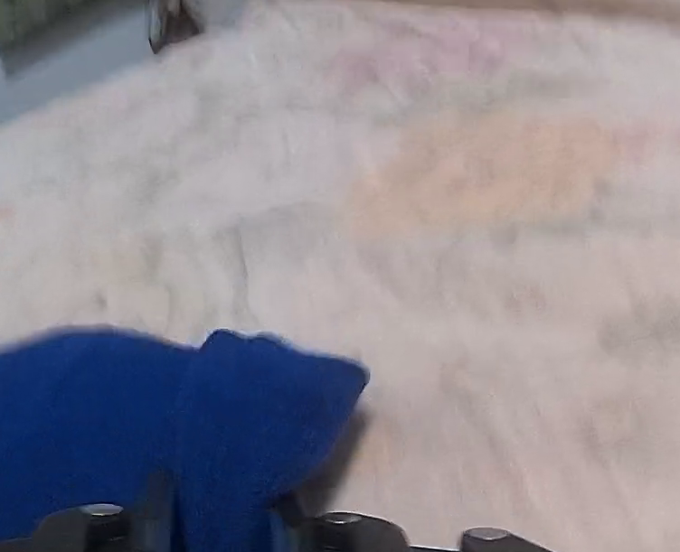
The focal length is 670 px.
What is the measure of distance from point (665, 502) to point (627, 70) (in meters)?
0.20

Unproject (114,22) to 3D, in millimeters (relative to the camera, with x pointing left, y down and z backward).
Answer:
(437, -524, -1248)

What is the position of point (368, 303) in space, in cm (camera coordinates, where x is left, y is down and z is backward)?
(-0.9, 0.8, -21.5)

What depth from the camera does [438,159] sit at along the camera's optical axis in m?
0.27

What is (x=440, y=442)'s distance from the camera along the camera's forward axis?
168 mm

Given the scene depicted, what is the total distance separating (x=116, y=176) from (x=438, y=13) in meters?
0.21

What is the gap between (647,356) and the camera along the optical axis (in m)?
0.16

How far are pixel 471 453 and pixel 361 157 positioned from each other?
6.21 inches

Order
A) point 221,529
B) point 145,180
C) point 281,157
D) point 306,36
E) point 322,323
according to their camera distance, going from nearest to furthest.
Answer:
point 221,529 → point 322,323 → point 281,157 → point 145,180 → point 306,36

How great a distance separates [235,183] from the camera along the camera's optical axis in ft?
1.01

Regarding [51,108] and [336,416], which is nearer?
[336,416]

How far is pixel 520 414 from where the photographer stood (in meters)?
0.17

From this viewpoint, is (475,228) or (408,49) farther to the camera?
(408,49)

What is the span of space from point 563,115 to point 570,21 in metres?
0.09

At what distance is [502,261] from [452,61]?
0.16m

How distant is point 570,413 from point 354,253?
102 millimetres

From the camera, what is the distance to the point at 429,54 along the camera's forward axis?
1.140ft

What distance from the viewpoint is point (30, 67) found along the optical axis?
1.24m

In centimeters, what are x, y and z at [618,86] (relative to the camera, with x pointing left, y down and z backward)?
(-12.1, -8.0, -26.2)

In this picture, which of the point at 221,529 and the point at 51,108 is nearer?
the point at 221,529

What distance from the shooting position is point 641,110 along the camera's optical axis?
0.800 ft

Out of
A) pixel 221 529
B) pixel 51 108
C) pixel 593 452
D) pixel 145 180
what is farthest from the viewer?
pixel 51 108

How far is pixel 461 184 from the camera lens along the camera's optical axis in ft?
0.81
